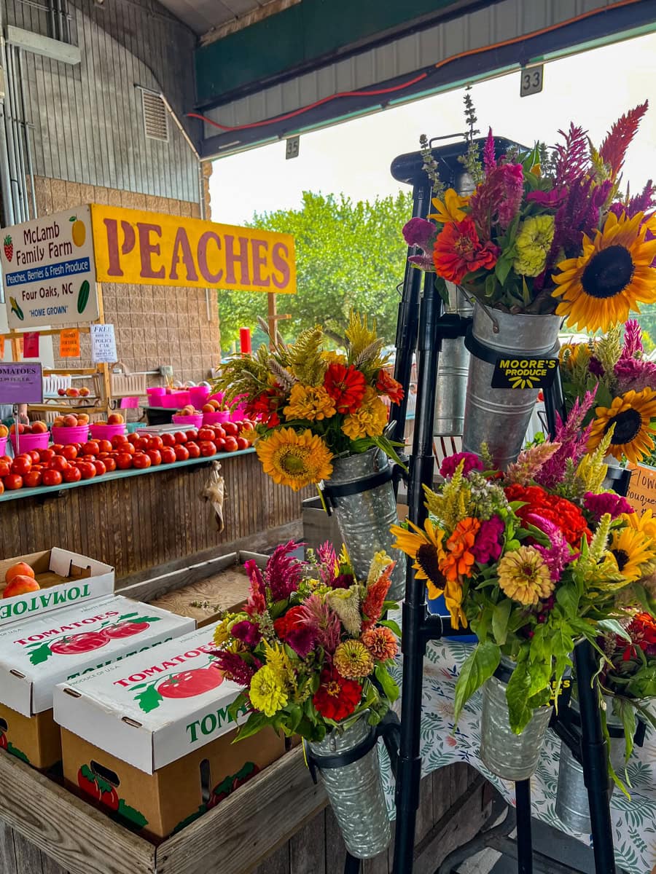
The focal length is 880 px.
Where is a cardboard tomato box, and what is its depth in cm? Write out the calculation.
Pixel: (157, 735)
Opposite edges: (61, 728), (283, 746)
Apparent size = sqrt((283 - 61)^2 + (746 - 728)^2) = 223 px
True size ≈ 42.3 cm
Depth = focal length * true size / apparent size = 880 * 42.3 / 223 = 166.9 cm
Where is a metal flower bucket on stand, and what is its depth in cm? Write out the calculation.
Pixel: (510, 400)
Opposite edges: (496, 465), (517, 315)
Apparent size = sqrt((517 - 496)^2 + (465 - 315)^2) = 151 px
True size ≈ 26.9 cm
Depth = focal length * true size / apparent size = 880 * 26.9 / 151 = 156.8 cm
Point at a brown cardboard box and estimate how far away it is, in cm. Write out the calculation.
Pixel: (170, 781)
Opposite edges: (71, 787), (281, 754)
Apparent size = sqrt((281 - 71)^2 + (787 - 754)^2) = 213 px
True size ≈ 40.3 cm
Depth = focal length * true size / apparent size = 880 * 40.3 / 213 = 166.5 cm
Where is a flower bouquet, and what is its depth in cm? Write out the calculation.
Pixel: (319, 673)
Opposite edges: (285, 545), (366, 856)
Apparent size = sqrt((366 - 285)^2 + (856 - 545)^2) = 321 px
True size ≈ 55.8 cm
Depth = focal length * true size / apparent size = 880 * 55.8 / 321 = 153.0 cm
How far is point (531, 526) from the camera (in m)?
1.348
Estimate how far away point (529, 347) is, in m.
1.524
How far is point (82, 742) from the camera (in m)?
1.695
